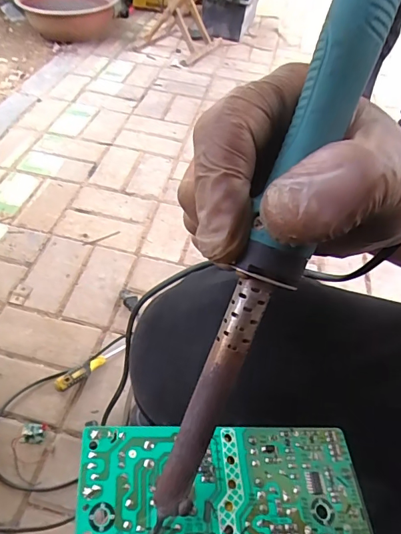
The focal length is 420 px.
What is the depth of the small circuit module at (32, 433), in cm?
62.3
